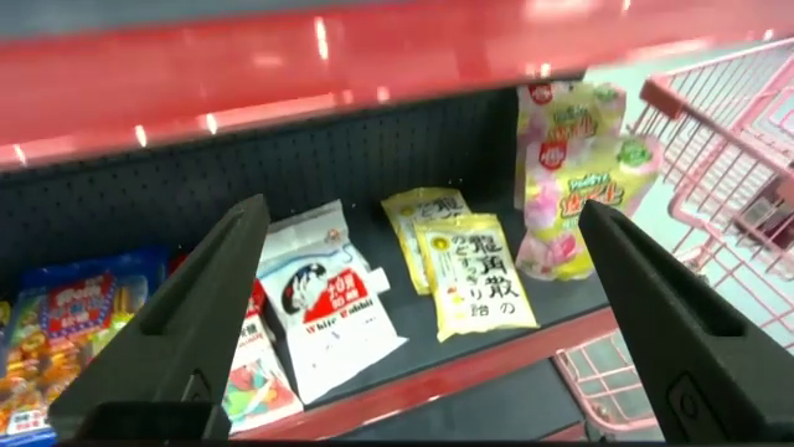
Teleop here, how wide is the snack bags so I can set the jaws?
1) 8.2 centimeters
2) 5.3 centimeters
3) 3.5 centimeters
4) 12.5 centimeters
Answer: 4
